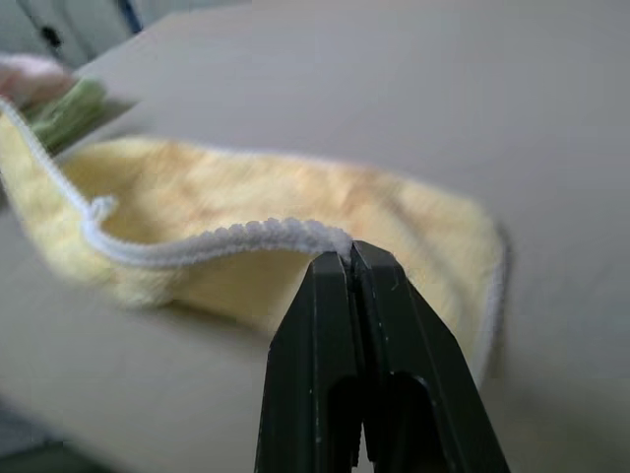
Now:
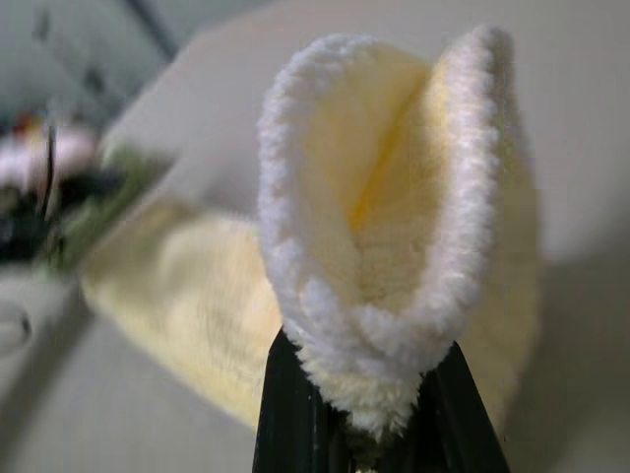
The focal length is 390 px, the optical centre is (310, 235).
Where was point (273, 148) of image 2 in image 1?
moved
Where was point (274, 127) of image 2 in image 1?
moved
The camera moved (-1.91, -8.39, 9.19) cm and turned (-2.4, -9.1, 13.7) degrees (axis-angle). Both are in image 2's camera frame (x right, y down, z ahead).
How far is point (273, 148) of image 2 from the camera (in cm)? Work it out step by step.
In image 1: it moved, so can't triangulate
Depth ~ 6.2 cm
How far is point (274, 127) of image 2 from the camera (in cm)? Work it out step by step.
In image 1: it moved, so can't triangulate
Depth ~ 6.3 cm
